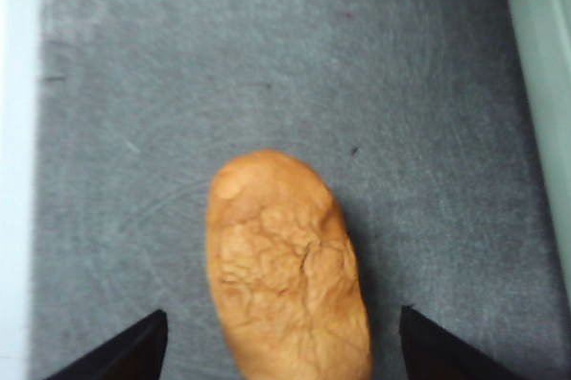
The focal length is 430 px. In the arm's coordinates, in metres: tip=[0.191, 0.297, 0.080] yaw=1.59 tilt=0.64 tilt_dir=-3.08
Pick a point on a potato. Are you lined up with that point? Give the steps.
Potato: at (287, 287)
Spot straight below the gripper: (287, 324)
Gap right in the picture ~ 0.000 m
Gap up in the picture ~ 0.011 m
Picture right, in the arm's axes = (cos(yaw), sin(yaw)) = (cos(1.59), sin(1.59)) = (-0.019, 1.000)
Picture up, in the arm's axes = (-sin(yaw), cos(yaw)) = (-1.000, -0.019)
Move = gap right * picture right + gap up * picture up = 0.000 * (-0.019, 1.000) + 0.011 * (-1.000, -0.019) = (-0.011, 0.000) m
Target = tip + move = (0.191, 0.297) + (-0.011, 0.000) = (0.180, 0.297) m
Distance to move = sqrt((-0.011)**2 + 0.000**2) = 0.011 m
Lined up (within 0.02 m)? 0.011 < 0.02, so yes
